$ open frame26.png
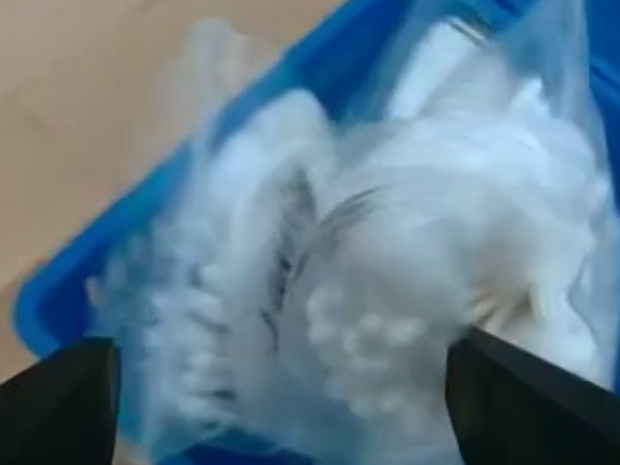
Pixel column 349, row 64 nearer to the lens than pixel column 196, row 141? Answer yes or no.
no
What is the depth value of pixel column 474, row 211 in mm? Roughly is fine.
136 millimetres
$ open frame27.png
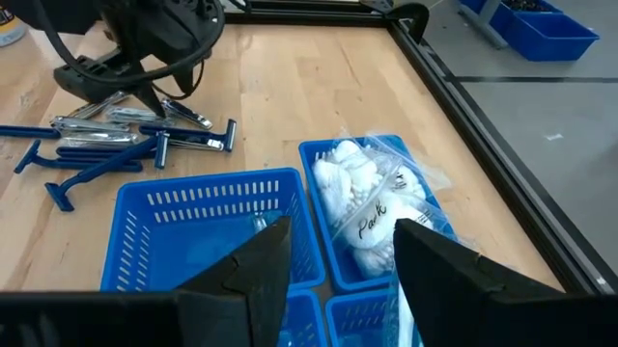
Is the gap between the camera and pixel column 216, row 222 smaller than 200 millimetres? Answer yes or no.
no
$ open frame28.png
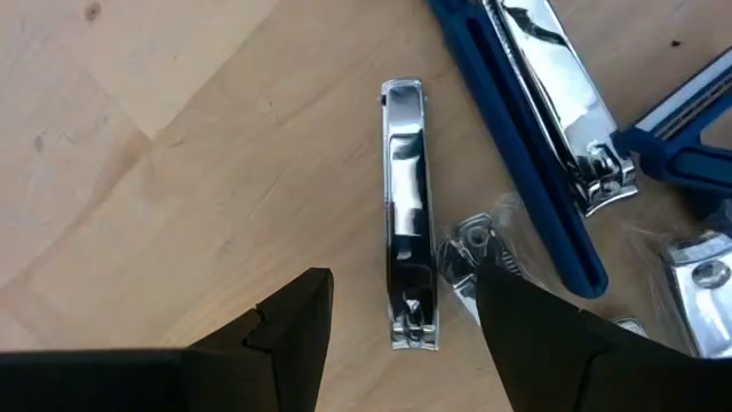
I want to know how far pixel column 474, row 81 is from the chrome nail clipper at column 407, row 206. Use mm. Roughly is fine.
37 millimetres
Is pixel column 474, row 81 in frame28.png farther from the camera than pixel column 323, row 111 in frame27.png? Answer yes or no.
no
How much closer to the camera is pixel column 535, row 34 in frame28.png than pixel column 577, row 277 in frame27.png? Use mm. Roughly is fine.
207 millimetres
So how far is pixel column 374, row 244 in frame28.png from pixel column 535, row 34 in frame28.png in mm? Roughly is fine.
72 millimetres
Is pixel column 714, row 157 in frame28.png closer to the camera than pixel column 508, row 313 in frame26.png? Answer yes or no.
yes
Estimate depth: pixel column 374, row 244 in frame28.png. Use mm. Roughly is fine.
116 millimetres
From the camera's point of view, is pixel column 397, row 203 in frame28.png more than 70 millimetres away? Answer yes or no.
yes
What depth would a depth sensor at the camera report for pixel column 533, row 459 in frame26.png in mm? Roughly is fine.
85 millimetres
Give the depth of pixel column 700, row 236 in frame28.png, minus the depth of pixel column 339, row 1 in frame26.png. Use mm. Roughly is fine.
-158 millimetres
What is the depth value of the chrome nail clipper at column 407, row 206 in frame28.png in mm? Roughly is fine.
104 millimetres
